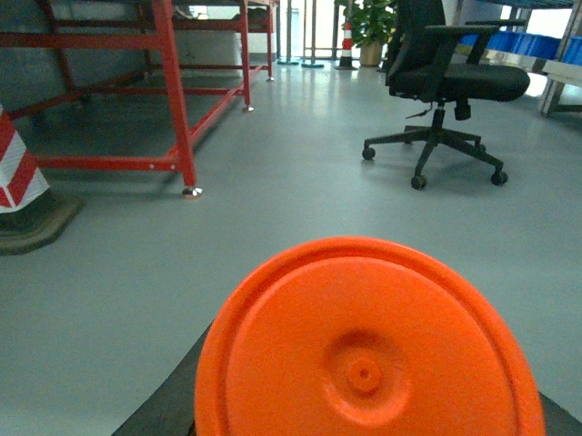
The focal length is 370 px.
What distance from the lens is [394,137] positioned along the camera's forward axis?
1.78 m

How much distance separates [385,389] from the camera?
0.06 m

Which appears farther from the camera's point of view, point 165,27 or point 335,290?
point 165,27

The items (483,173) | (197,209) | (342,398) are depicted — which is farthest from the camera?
(483,173)

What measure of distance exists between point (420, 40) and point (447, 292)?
166.1 cm

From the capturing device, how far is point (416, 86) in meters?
1.46

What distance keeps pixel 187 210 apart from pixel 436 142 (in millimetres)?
1128

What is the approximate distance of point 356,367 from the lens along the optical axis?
0.06 metres

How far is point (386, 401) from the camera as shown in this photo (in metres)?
0.06

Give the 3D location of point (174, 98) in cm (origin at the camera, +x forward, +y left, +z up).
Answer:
(124.0, 42.0, 43.9)

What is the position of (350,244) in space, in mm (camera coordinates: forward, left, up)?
(69, -10, -3)

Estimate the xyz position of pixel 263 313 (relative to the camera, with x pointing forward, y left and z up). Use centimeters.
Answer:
(6.6, 0.6, -1.6)

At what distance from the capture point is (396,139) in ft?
5.87

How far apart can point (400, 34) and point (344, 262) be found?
1.76m

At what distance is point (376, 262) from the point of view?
0.220 feet

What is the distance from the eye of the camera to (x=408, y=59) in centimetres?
148.8

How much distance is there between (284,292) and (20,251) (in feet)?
4.35

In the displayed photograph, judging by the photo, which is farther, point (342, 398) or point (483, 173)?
point (483, 173)

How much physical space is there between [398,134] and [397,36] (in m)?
0.43

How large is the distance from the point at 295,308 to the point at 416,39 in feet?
5.42

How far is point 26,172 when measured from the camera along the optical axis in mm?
1175

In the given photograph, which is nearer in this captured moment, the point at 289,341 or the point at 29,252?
the point at 289,341

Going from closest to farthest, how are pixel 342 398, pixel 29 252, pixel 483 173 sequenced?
1. pixel 342 398
2. pixel 29 252
3. pixel 483 173
